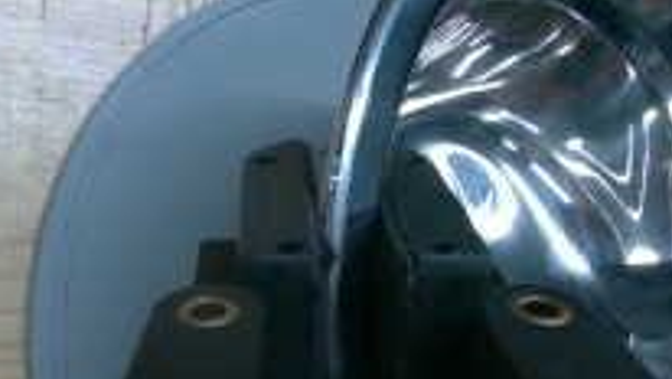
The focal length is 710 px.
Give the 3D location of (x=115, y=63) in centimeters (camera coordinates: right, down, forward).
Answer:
(-4.3, -2.4, 13.7)

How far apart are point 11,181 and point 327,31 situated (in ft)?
0.253

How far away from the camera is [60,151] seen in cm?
12.8

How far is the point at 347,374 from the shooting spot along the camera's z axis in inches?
3.59

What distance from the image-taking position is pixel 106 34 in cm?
13.7

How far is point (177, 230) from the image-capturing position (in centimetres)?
13.5

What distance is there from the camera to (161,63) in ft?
0.457

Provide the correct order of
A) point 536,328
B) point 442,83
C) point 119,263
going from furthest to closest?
point 442,83, point 119,263, point 536,328

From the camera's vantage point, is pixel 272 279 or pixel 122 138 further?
pixel 122 138

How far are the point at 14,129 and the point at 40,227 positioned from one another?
0.72 inches

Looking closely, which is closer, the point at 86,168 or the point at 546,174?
the point at 86,168

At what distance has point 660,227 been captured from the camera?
0.604ft

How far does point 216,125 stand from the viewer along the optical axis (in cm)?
14.4

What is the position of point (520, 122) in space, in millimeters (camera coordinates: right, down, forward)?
(44, -16, 177)

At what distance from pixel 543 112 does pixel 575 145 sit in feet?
0.040

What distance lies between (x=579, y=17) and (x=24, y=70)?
0.123 metres

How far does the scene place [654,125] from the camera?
0.182 meters

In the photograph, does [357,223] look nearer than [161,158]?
Yes

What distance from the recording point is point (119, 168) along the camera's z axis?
0.131 metres

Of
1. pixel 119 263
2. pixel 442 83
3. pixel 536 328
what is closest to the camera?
pixel 536 328

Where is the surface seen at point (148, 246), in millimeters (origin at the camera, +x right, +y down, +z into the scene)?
(-35, 11, 131)

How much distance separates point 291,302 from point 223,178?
0.204 ft
